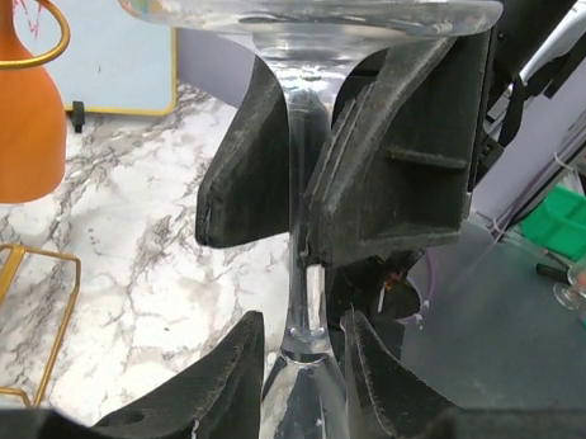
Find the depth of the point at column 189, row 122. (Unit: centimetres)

About 81.5 cm

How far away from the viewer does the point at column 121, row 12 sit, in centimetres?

About 71.0 cm

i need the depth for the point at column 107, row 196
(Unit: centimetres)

About 65.3 cm

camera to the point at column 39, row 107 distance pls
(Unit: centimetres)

About 35.1 cm

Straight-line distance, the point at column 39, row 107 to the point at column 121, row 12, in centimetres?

About 41.7 cm

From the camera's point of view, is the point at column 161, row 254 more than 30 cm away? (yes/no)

Yes

